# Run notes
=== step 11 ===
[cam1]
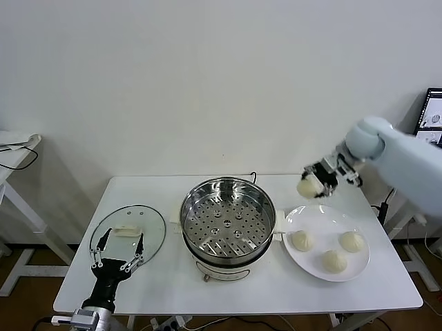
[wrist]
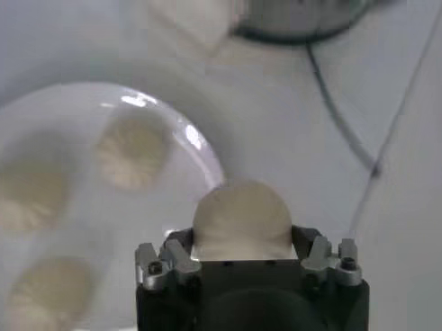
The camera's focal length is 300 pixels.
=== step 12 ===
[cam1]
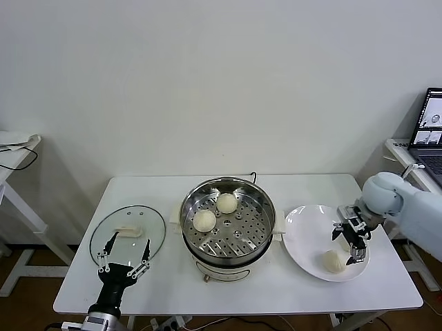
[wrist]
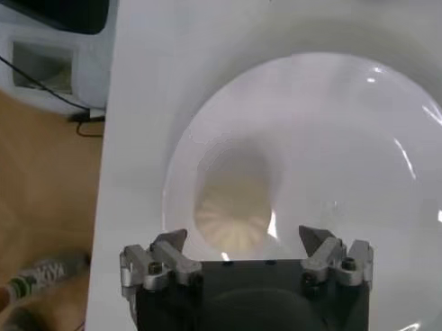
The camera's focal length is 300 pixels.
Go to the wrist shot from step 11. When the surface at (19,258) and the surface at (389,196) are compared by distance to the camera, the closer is the surface at (19,258).
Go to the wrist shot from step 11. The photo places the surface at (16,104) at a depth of 33.0 cm.
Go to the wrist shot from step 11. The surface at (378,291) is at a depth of 50.4 cm.
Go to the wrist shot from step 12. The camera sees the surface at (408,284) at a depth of 30.8 cm.
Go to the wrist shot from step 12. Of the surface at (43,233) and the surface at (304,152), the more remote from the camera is the surface at (43,233).
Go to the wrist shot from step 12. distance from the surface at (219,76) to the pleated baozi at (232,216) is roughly 15.0 cm
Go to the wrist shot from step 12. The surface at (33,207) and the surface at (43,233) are 10.4 cm apart.
